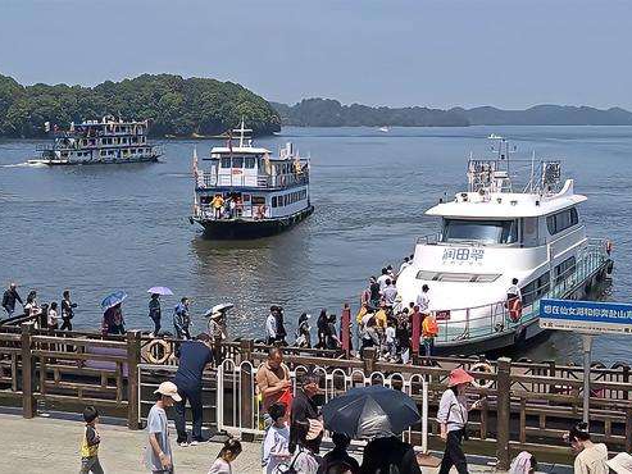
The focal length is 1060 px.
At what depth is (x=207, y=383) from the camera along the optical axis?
16.3 meters

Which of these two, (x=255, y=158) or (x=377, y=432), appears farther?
(x=255, y=158)

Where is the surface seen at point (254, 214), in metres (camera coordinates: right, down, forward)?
(-3.71, -1.35, 63.69)

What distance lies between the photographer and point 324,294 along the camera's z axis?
147 ft

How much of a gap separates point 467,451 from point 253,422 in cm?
303

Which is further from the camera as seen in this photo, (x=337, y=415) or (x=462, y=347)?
(x=462, y=347)

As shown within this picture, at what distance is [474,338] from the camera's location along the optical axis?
2674 cm

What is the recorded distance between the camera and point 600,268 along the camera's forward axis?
4326 centimetres

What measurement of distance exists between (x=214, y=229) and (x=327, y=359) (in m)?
49.1

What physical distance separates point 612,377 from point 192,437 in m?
6.29

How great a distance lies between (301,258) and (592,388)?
141ft

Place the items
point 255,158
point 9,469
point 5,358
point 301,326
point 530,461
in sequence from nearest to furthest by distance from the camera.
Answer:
point 530,461 → point 9,469 → point 5,358 → point 301,326 → point 255,158

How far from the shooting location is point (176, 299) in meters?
43.5

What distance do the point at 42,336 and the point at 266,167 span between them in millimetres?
47987

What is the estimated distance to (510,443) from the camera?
1397cm

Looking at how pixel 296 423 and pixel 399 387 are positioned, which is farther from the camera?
pixel 399 387

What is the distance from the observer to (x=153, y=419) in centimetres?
1179

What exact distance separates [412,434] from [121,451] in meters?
3.99

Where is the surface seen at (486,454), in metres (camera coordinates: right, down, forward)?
(2.36, 3.01, 14.57)

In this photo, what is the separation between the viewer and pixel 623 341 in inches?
1394

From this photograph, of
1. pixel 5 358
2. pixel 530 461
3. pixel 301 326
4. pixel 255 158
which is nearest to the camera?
pixel 530 461

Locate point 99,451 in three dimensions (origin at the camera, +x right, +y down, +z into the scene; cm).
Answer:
(-295, 292, 1440)

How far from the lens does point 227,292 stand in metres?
45.3
